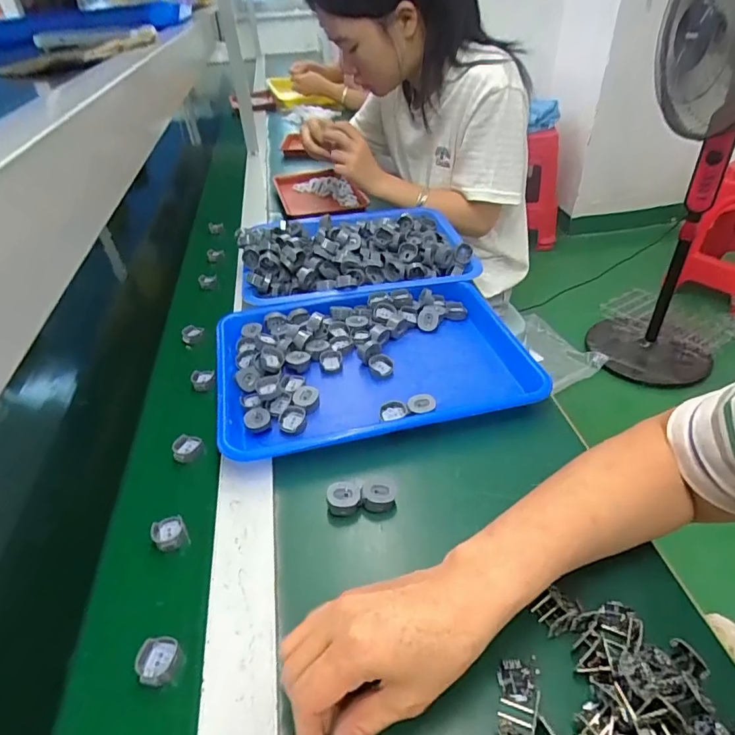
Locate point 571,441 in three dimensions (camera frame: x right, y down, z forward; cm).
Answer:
(19.6, 7.1, 46.8)

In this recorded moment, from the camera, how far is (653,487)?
1.104ft

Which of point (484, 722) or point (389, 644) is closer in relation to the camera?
point (389, 644)

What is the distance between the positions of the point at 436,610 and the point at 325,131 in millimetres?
774

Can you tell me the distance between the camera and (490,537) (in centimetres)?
31.8

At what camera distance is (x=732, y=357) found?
153.6cm

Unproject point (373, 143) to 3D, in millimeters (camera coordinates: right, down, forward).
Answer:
(13, -477, 1039)

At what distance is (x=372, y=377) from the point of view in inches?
21.29

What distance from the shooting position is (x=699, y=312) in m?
1.684

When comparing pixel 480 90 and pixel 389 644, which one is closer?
pixel 389 644

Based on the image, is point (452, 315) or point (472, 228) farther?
point (472, 228)

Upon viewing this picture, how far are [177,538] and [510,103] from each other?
758mm

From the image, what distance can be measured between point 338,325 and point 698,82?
1.087 metres

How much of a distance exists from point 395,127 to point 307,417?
712mm

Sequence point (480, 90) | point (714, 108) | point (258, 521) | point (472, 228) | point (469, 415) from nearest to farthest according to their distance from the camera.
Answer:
point (258, 521), point (469, 415), point (480, 90), point (472, 228), point (714, 108)

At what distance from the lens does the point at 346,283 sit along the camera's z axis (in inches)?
25.14

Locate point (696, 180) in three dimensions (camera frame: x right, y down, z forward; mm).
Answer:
(850, -483, 1262)

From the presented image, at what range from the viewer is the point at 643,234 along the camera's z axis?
7.757 feet

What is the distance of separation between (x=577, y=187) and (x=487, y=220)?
157.3 centimetres

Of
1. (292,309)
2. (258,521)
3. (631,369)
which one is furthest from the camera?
(631,369)

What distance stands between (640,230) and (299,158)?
187.0cm

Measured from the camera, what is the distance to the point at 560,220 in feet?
7.272

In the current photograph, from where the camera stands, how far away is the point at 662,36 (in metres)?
1.077
